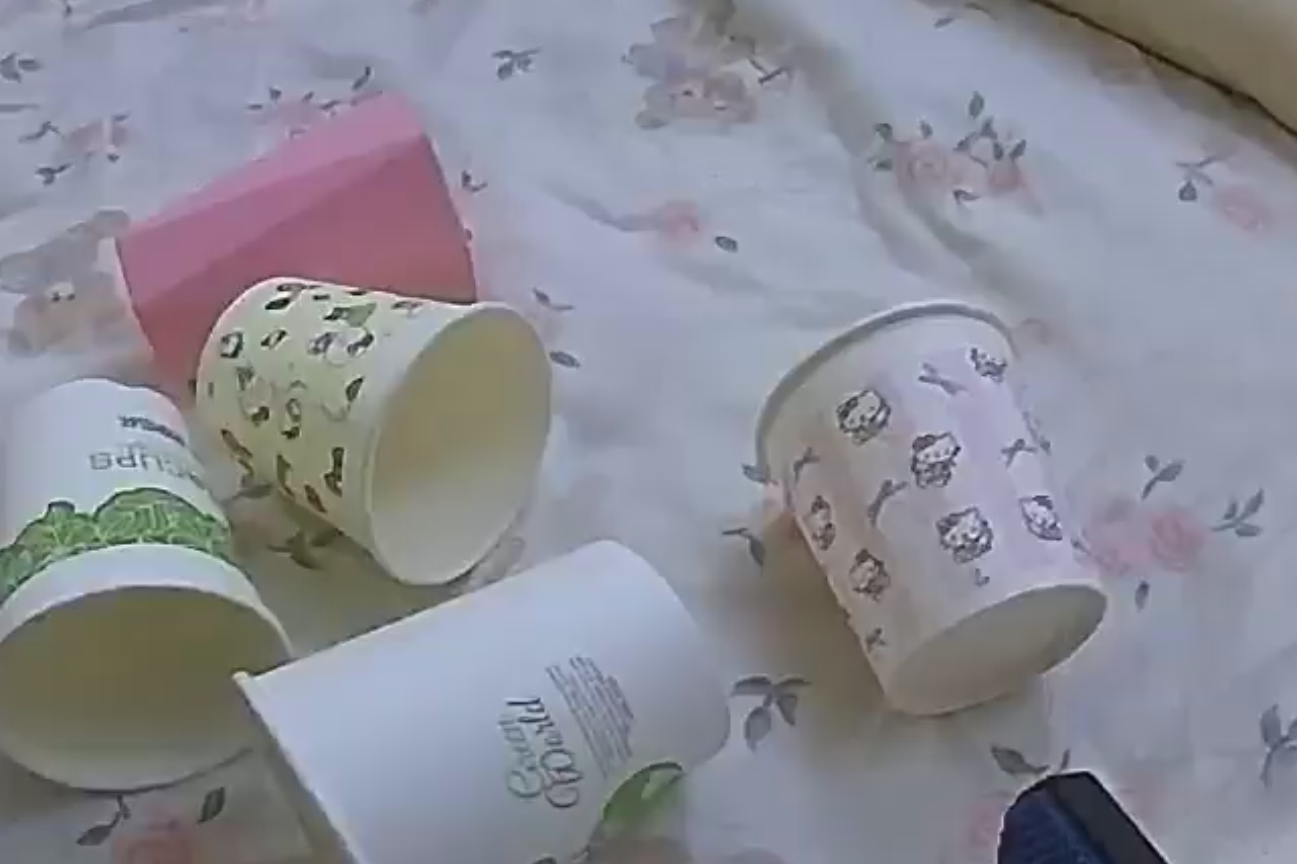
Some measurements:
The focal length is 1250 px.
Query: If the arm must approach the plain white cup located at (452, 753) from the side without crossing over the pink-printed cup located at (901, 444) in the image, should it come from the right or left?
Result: left
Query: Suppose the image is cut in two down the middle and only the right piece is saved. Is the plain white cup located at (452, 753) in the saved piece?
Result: no
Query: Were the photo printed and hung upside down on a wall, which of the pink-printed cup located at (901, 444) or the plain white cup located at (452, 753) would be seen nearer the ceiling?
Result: the plain white cup
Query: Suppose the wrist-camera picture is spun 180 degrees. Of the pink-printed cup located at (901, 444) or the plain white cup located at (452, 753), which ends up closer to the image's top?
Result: the plain white cup
